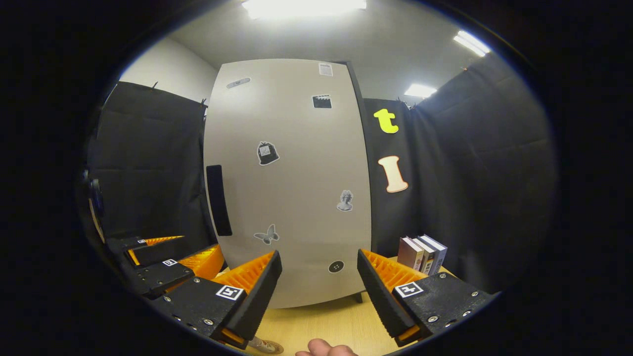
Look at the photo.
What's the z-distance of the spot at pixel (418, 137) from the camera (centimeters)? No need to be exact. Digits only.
101

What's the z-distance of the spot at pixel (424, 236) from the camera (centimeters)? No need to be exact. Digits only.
47

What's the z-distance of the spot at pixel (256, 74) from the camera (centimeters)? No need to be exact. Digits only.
26

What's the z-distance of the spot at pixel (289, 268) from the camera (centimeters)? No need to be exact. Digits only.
29

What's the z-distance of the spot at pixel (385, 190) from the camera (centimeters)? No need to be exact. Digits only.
97

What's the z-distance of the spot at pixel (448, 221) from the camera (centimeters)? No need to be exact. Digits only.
70

